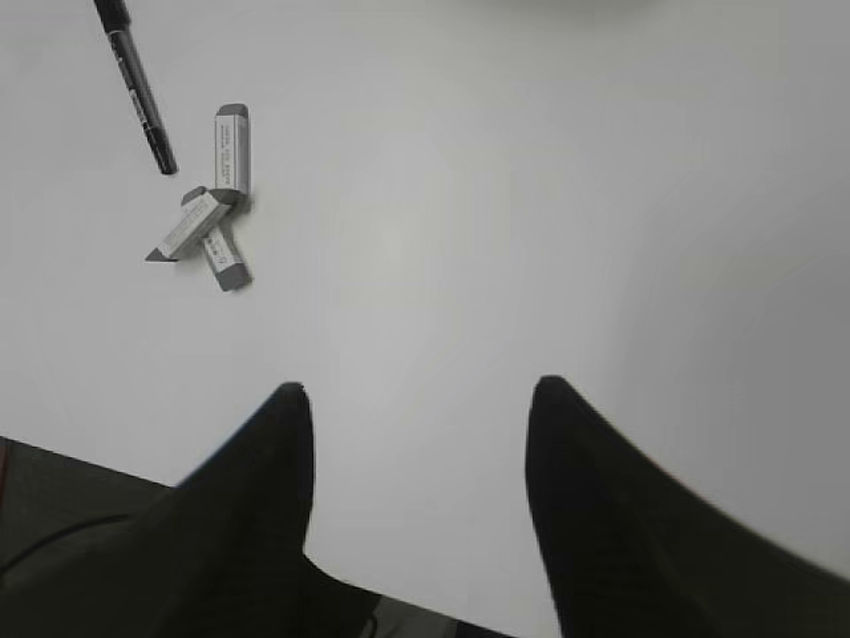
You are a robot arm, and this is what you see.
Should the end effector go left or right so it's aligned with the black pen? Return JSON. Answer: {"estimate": "left"}
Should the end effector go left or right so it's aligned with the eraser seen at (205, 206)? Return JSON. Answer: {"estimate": "left"}
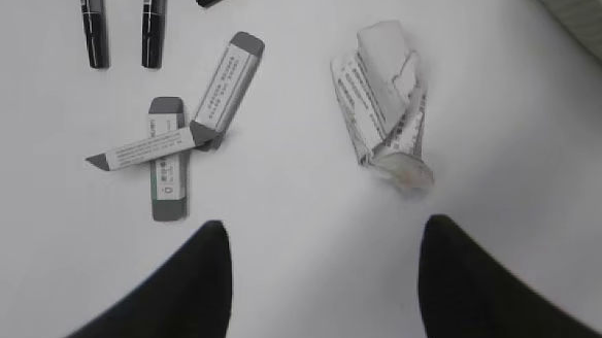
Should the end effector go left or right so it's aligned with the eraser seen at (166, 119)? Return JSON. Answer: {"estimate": "left"}
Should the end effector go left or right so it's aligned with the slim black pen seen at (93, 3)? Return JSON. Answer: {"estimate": "left"}
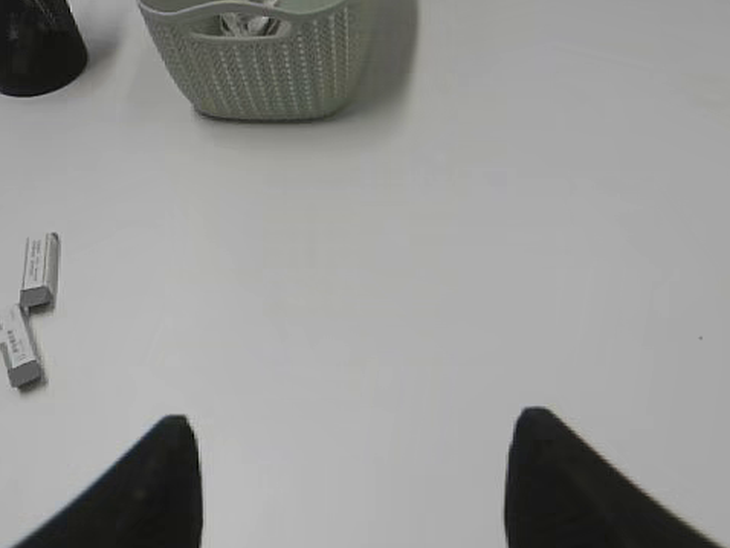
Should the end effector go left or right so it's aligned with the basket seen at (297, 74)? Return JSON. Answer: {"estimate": "left"}
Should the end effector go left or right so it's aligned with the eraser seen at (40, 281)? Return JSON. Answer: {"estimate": "left"}
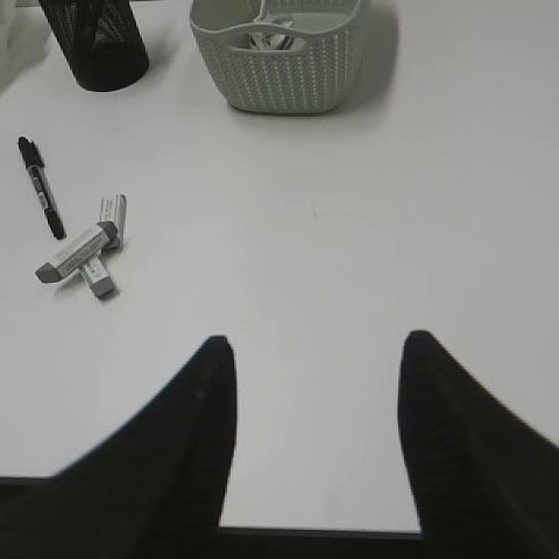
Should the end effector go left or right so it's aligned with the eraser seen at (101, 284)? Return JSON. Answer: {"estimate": "left"}
